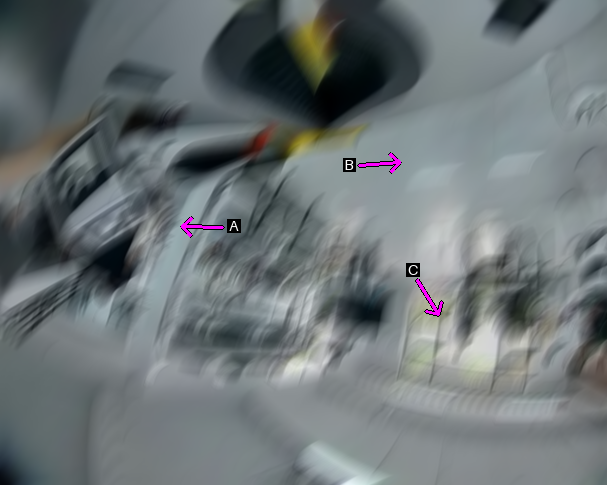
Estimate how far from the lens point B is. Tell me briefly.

112 centimeters from the camera.

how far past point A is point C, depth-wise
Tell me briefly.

227 centimeters, approximately.

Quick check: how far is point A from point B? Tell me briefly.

About 223 centimeters, straight-line.

